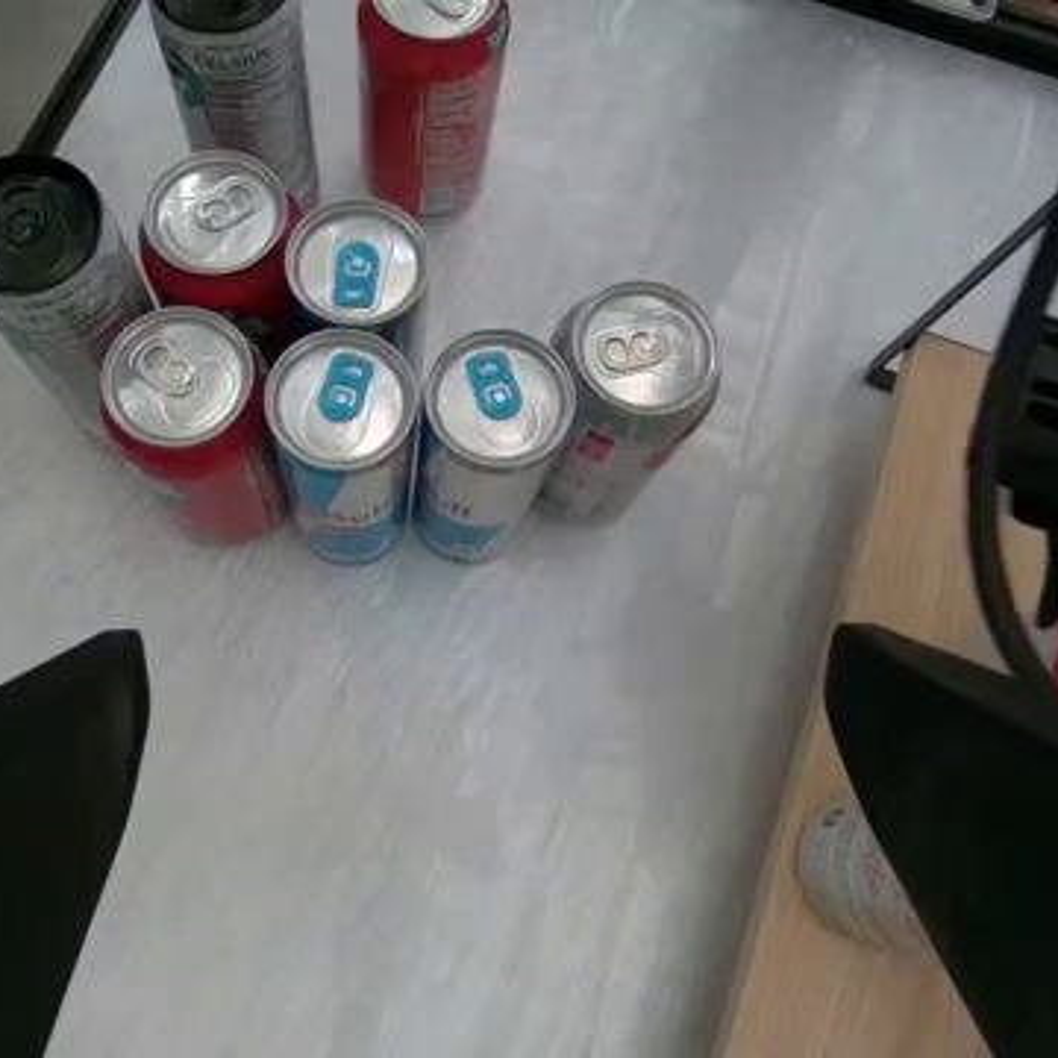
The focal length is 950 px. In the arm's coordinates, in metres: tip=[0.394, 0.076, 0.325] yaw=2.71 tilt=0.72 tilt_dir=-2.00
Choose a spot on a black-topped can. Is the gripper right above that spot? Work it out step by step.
Black-topped can: pixel (39, 260)
Where the gripper would land: (416, 832)
Gap right in the picture ≈ -0.128 m
Gap up in the picture ≈ 0.171 m
Picture right, in the arm's axes = (cos(yaw), sin(yaw)) = (cos(2.71), sin(2.71)) = (-0.908, 0.418)
Picture up, in the arm's axes = (-sin(yaw), cos(yaw)) = (-0.418, -0.908)
Move = gap right · picture right + gap up · picture up = -0.128 · (-0.908, 0.418) + 0.171 · (-0.418, -0.908) = (0.045, -0.209) m
New position = tip + move = (0.394, 0.076) + (0.045, -0.209) = (0.439, -0.133) m
Distance to move = √(0.045² + (-0.209)²) = 0.214 m
Lined up (within 0.02 m)? 0.214 ≥ 0.02, so no
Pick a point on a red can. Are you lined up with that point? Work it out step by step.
Red can: pixel (424, 142)
Where the gripper would land: (416, 832)
Gap right in the picture ≈ 0.002 m
Gap up in the picture ≈ 0.290 m
Picture right, in the arm's axes = (cos(yaw), sin(yaw)) = (cos(2.71), sin(2.71)) = (-0.908, 0.418)
Picture up, in the arm's axes = (-sin(yaw), cos(yaw)) = (-0.418, -0.908)
Move = gap right · picture right + gap up · picture up = 0.002 · (-0.908, 0.418) + 0.290 · (-0.418, -0.908) = (-0.123, -0.262) m
New position = tip + move = (0.394, 0.076) + (-0.123, -0.262) = (0.271, -0.186) m
Distance to move = √((-0.123)² + (-0.262)²) = 0.289 m
Lined up (within 0.02 m)? 0.289 ≥ 0.02, so no
